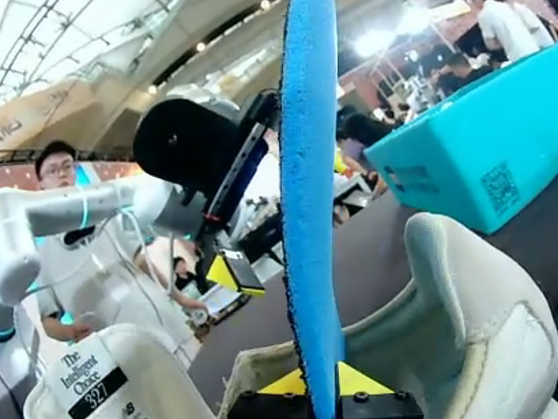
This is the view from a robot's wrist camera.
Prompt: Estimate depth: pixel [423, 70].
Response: Its depth is about 361.9 cm.

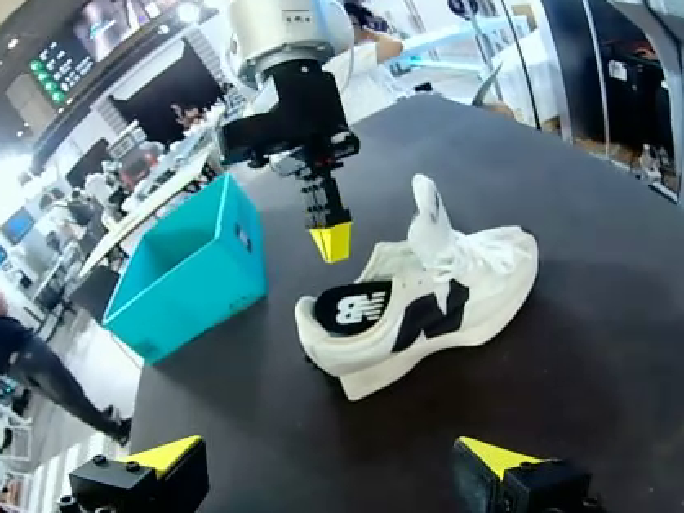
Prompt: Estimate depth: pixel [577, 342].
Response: Its depth is about 29.0 cm.

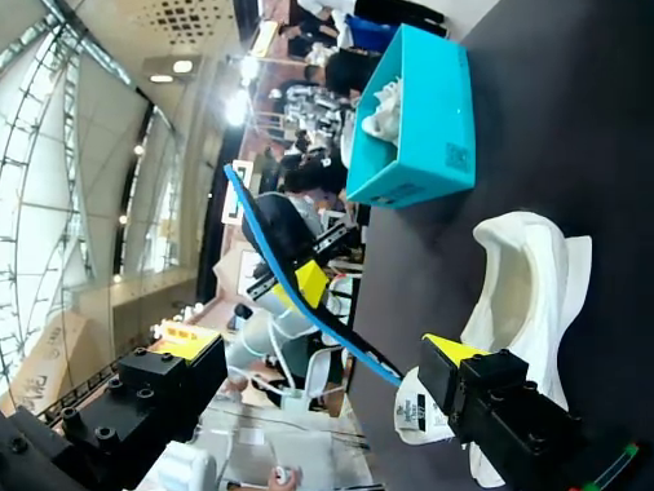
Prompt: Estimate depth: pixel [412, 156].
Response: Its depth is about 36.2 cm.

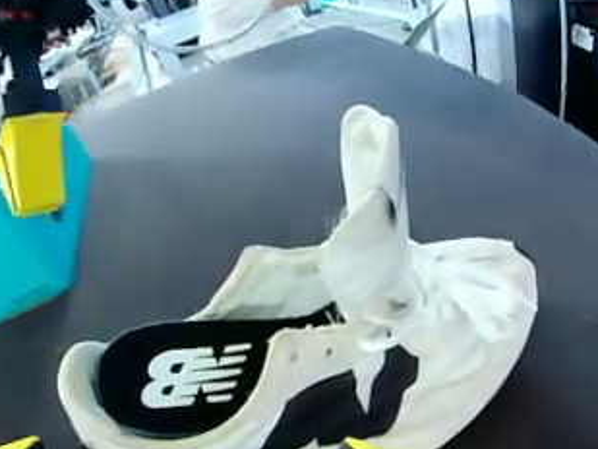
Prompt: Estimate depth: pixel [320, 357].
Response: Its depth is about 16.5 cm.

